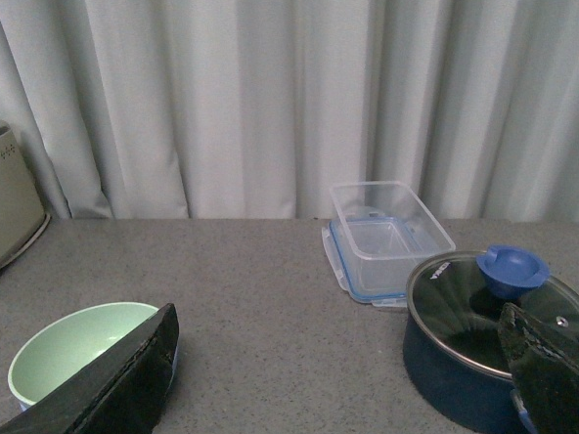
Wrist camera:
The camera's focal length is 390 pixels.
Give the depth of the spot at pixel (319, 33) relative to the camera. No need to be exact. 22in
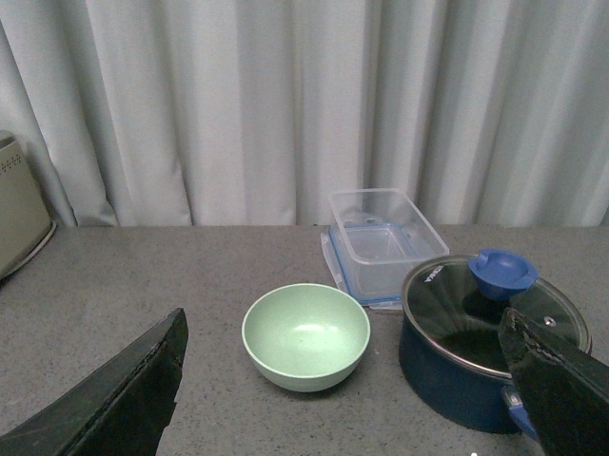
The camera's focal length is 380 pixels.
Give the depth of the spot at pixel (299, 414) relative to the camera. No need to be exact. 15in
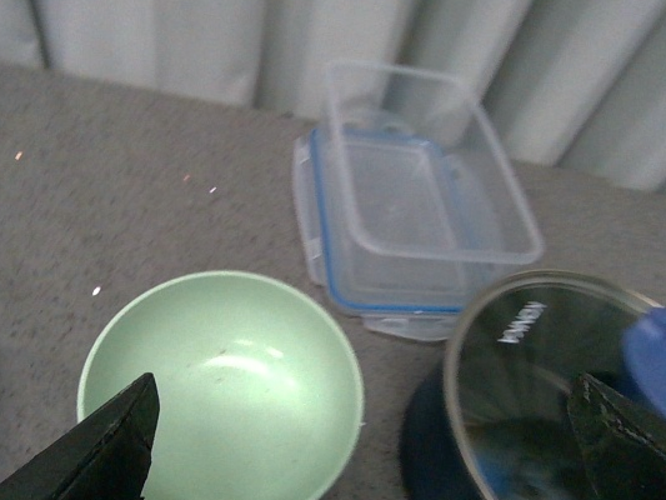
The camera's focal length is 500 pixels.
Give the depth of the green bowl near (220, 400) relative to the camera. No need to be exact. 11in
